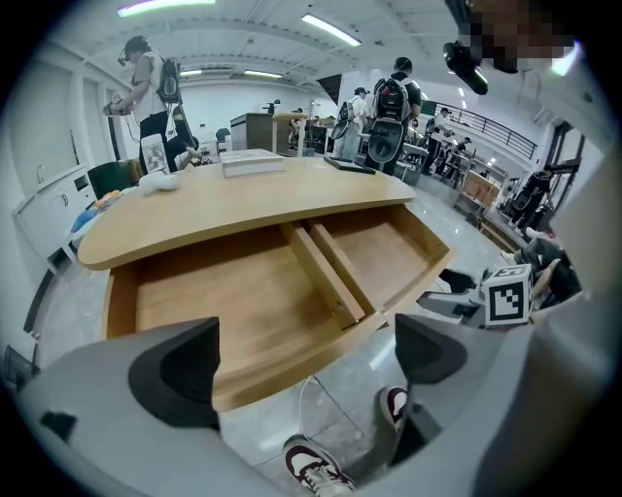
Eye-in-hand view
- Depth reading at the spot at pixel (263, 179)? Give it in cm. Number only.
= 31.9
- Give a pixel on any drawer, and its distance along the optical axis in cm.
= (282, 291), 23.6 cm
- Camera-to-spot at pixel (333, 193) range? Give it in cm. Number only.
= 28.4
